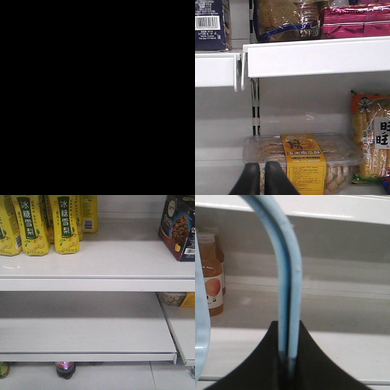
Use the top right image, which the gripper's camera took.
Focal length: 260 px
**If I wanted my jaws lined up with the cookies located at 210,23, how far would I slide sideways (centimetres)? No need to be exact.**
To be in line with the cookies located at 210,23, the fingertips should slide 6 cm to the left.

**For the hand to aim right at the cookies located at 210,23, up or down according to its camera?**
To be aimed dead at the cookies located at 210,23, I should move in my camera view up.

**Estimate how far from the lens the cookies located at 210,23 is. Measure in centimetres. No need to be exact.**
The camera is separated from the cookies located at 210,23 by 30 cm.

